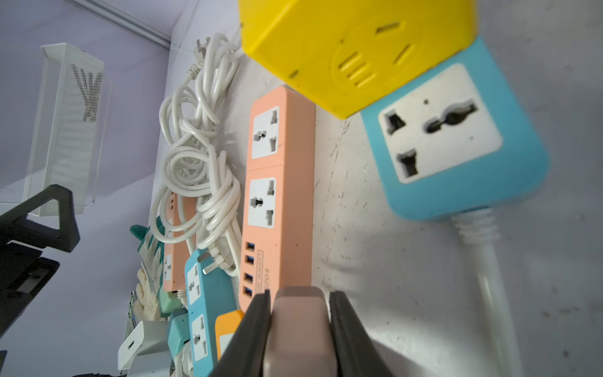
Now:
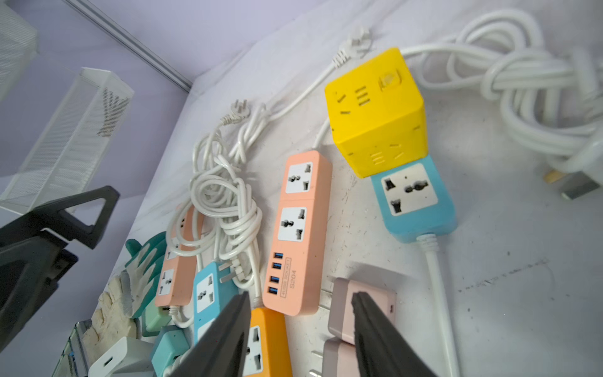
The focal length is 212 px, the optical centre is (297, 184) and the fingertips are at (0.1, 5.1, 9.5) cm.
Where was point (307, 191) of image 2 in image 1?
[275, 153]
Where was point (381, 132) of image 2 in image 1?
out of view
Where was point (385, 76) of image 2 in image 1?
out of view
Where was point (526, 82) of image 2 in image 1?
out of view
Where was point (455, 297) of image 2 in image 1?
[534, 322]
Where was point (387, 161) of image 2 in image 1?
[383, 73]
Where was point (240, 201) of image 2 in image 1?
[211, 175]
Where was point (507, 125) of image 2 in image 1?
out of view
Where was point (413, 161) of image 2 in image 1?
[442, 63]
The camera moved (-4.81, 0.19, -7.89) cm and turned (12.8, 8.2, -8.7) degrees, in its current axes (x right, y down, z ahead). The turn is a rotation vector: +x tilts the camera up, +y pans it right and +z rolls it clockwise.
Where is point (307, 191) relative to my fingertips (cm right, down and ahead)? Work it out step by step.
In image 1: (275, 153)
Lens distortion: small
Without the rotation = (275, 153) rotated by (-12.8, -8.2, 8.7) degrees = (245, 195)
Disparity in x = 245 - 307 = -62 px
Pixels from centre = 245 - 297 = -52 px
Depth = (focal length * move right - pixels from centre * move ahead) / disparity = (212 * (-4.81) - (-52) * (-7.89)) / (-62) = (-1019.72 - 410.28) / (-62) = -1430 / (-62) = 23.1 cm
Right of the camera = (x - centre x) * depth / focal length = (307 - 297) * 23.1 / 212 = 1.1 cm
Down from the camera = (y - centre y) * depth / focal length = (191 - 184) * 23.1 / 212 = 0.8 cm
Offset = (right, down, depth) - fingertips = (1.1, 0.8, 23.1) - (0.1, 5.1, 9.5) = (1.0, -4.3, 13.6) cm
Is that point where the fingertips would close? no
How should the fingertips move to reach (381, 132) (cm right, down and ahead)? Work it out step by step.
In image 1: out of view, so can't triangulate
Depth ~ 14.2 cm
Right of the camera ~ 5.6 cm
Down from the camera ~ -3.3 cm
Offset = (right, down, depth) - fingertips = (5.6, -3.3, 14.2) - (0.1, 5.1, 9.5) = (5.5, -8.4, 4.7) cm
Is that point where the fingertips would close? no
